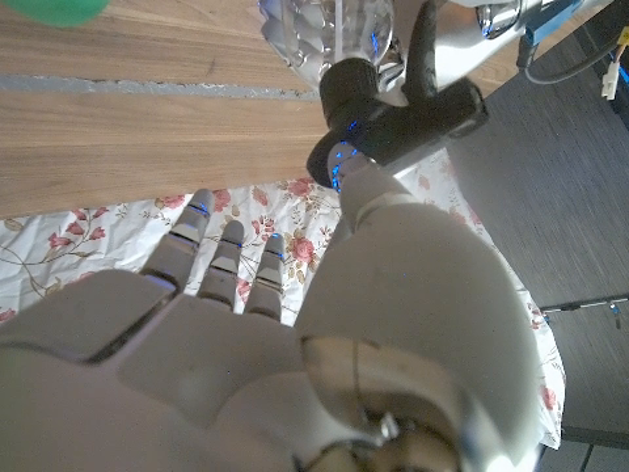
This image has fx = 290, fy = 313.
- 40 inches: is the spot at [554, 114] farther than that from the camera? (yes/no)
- yes
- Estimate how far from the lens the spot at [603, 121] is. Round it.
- 58 inches
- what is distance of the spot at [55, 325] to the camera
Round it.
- 2 inches
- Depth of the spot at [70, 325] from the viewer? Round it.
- 2 inches
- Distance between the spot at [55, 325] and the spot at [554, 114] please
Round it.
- 81 inches
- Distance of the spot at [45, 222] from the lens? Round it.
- 17 inches
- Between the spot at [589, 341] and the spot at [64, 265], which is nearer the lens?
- the spot at [64, 265]
